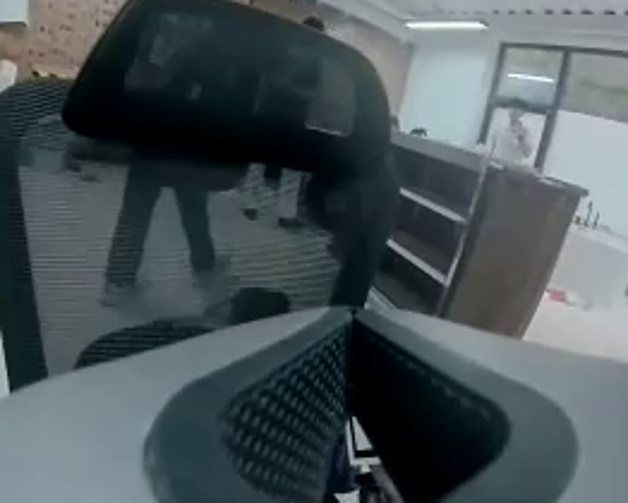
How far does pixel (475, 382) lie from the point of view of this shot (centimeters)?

Pixel (475, 382) sits about 7.6 cm away.

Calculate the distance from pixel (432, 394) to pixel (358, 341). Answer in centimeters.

It comes to 3.0 cm.

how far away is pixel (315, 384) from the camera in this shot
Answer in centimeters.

It's roughly 10.0 cm from the lens.

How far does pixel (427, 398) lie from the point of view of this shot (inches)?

Its depth is about 3.4 in.

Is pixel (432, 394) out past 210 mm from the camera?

no

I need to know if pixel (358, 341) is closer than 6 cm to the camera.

no

